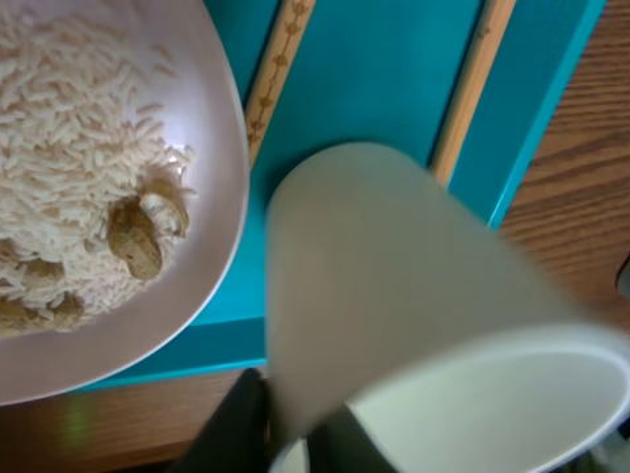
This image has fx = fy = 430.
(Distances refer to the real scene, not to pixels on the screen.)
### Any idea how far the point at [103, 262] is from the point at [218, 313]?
0.058 m.

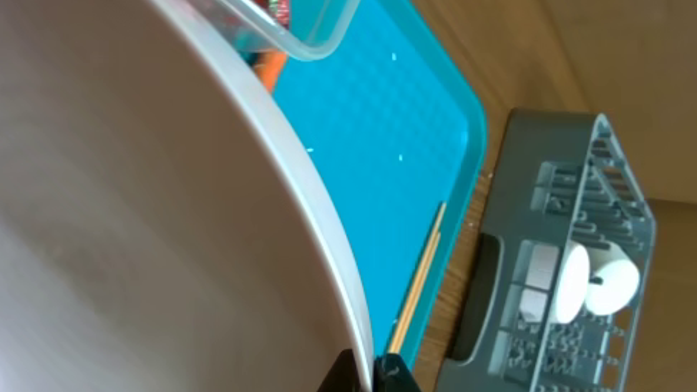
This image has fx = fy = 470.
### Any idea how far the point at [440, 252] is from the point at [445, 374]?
0.153 m.

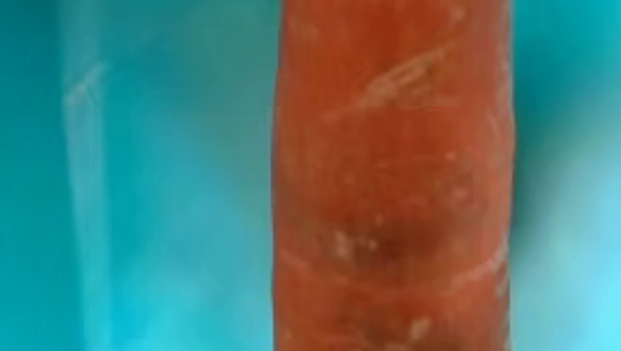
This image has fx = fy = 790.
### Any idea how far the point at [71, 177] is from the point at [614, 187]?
0.074 m.

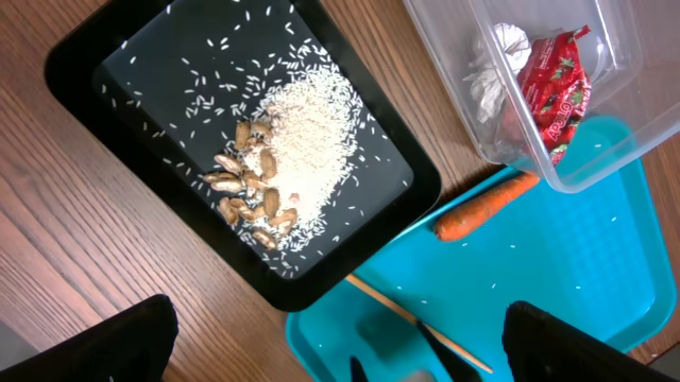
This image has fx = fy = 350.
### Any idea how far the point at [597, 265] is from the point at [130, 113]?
0.509 m.

